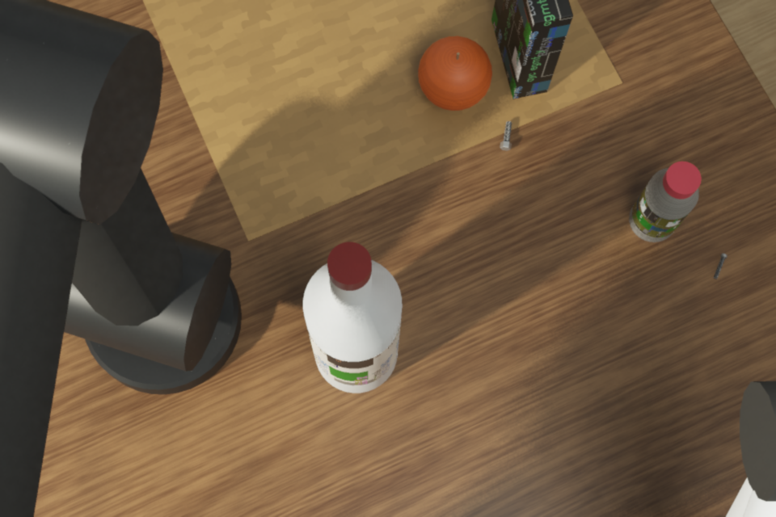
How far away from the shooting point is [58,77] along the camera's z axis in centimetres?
57.6

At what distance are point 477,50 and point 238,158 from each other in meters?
0.250

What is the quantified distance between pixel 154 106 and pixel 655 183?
0.517m

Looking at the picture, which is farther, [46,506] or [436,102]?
[436,102]

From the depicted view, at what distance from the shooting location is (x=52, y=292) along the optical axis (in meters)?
0.614

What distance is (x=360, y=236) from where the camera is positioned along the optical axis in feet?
3.633

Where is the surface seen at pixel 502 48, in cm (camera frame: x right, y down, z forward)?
(11.2, -20.5, 114.6)

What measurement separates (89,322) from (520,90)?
46.5 centimetres

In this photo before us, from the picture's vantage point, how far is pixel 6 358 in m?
0.598

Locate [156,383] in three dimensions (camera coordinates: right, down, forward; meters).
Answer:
(-0.204, 0.110, 1.031)

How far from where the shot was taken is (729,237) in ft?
3.644

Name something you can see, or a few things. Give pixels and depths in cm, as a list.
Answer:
- box (530, 41): 102.7 cm
- bottle (665, 202): 102.2 cm

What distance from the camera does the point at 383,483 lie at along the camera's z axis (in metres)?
1.044

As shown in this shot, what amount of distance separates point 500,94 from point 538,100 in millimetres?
38

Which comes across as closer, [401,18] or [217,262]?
[217,262]

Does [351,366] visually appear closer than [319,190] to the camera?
Yes

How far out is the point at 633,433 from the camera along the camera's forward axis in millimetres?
1059

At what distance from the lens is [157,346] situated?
3.066ft
